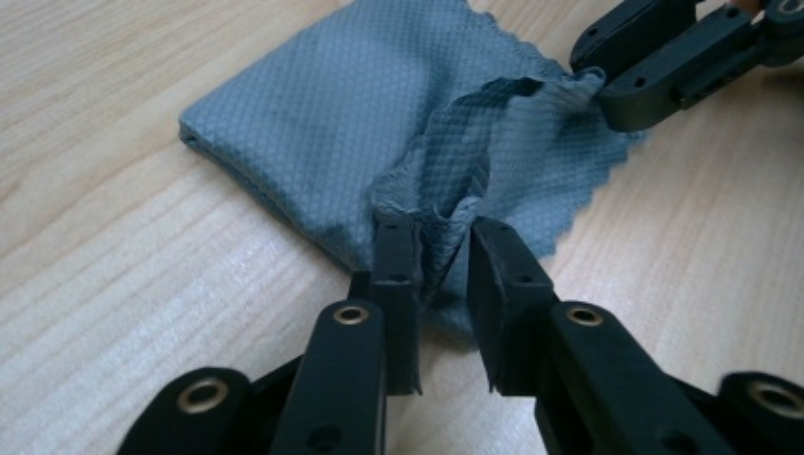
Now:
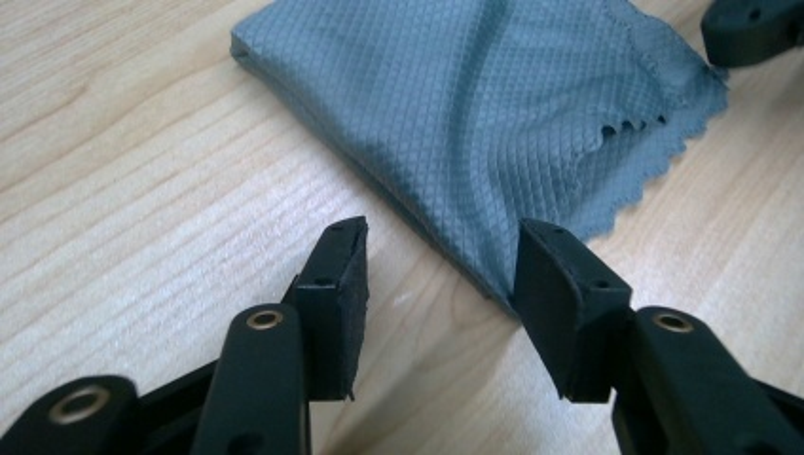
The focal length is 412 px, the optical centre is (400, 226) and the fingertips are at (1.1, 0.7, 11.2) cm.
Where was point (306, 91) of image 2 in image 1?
[262, 178]
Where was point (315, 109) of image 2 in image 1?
[273, 194]
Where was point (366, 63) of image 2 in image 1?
[320, 144]
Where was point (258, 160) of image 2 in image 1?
[218, 246]
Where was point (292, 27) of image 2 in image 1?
[243, 112]
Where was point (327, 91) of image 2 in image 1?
[284, 178]
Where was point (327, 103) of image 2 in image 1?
[284, 189]
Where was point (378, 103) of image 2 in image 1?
[335, 184]
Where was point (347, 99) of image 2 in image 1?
[305, 185]
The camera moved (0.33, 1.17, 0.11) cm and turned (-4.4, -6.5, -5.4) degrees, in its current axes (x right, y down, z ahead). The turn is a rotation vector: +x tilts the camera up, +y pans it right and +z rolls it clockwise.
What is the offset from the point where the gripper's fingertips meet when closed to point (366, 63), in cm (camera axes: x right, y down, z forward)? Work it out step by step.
In image 1: (320, 144)
Lens distortion: small
Without the rotation = (320, 144) rotated by (4.4, 6.5, 5.4) degrees = (376, 107)
Parallax in y = 107 - 63 = 44 px
Pixels from centre = 107 - 226 = -119 px
Depth = (focal length * move down - pixels from centre * move ahead) / parallax = (412 * 1.17 - (-119) * 0.11) / 44 = (482.04 - (-13.09)) / 44 = 495.13 / 44 = 11.3 cm
Right of the camera = (x - centre x) * depth / focal length = (366 - 400) * 11.3 / 412 = -0.9 cm
Down from the camera = (y - centre y) * depth / focal length = (63 - 226) * 11.3 / 412 = -4.5 cm
From the fingertips = (right, down, depth) - fingertips = (-0.9, -4.5, 11.3) - (1.1, 0.7, 11.2) = (-2.0, -5.2, 0.1) cm
Between the fingers? no
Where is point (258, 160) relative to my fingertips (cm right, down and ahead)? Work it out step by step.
In image 1: (218, 246)
Lens distortion: small
Without the rotation = (218, 246) rotated by (4.4, 6.5, 5.4) degrees = (272, 200)
Parallax in y = 200 - 160 = 40 px
Pixels from centre = 200 - 226 = -26 px
Depth = (focal length * move down - pixels from centre * move ahead) / parallax = (412 * 1.17 - (-26) * 0.11) / 40 = (482.04 - (-2.86)) / 40 = 484.9 / 40 = 12.1 cm
Right of the camera = (x - centre x) * depth / focal length = (258 - 400) * 12.1 / 412 = -4.2 cm
Down from the camera = (y - centre y) * depth / focal length = (160 - 226) * 12.1 / 412 = -1.9 cm
From the fingertips = (right, down, depth) - fingertips = (-4.2, -1.9, 12.1) - (1.1, 0.7, 11.2) = (-5.3, -2.6, 0.9) cm
Between the fingers? no
